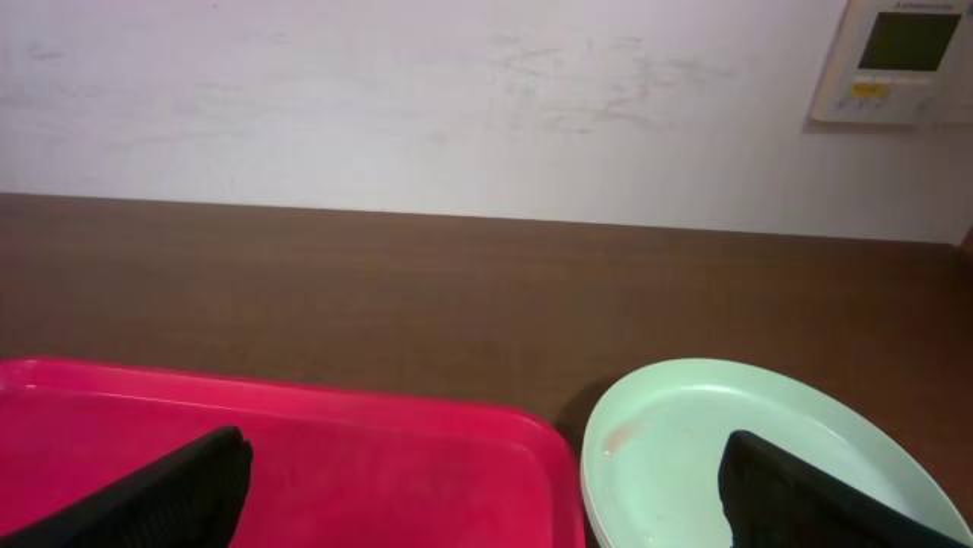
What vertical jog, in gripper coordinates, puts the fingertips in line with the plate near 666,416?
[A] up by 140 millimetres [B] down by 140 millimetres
[B]
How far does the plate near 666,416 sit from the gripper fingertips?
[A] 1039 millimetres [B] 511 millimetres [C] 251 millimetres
[C]
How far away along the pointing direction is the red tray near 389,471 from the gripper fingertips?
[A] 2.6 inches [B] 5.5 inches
[B]
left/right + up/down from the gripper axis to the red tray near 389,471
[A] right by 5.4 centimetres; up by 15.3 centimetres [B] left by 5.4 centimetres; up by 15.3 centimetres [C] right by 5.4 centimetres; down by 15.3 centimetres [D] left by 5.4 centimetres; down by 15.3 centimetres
[D]
